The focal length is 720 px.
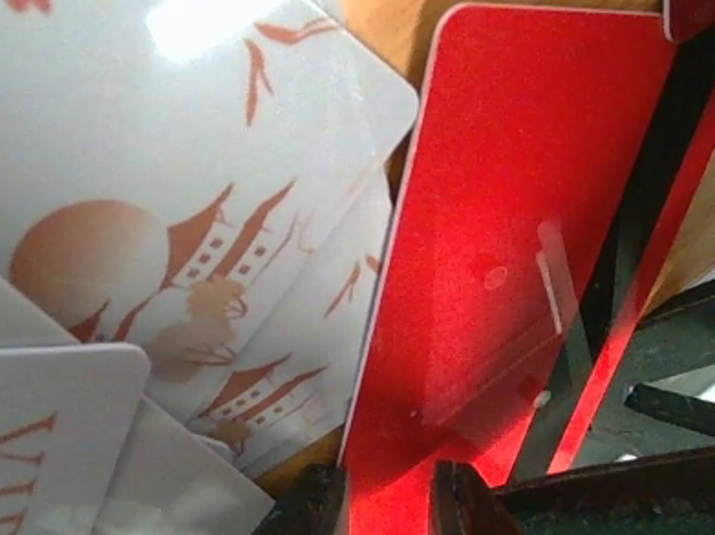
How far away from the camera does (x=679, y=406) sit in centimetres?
12.3

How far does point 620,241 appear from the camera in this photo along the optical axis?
98mm

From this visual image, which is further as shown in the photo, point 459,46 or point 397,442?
point 397,442

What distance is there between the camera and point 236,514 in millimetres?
86

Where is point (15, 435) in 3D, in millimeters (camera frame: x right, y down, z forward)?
(-30, 15, 63)

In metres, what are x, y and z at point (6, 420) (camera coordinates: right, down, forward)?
(-0.030, 0.013, 0.062)

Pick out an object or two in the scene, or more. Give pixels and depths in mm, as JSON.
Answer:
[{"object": "white cards", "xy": [79, 88], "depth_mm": 51}, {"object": "red black-striped plastic card", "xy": [500, 234], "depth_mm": 84}]

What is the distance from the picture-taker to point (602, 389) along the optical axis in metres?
0.122

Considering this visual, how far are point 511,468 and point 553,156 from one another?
0.060m

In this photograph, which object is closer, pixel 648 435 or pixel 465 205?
pixel 465 205

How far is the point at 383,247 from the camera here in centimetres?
7.6

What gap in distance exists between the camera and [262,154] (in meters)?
0.062

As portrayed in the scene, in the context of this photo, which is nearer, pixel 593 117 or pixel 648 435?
pixel 593 117

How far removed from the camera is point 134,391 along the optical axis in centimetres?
6.8

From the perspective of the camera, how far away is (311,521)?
76mm
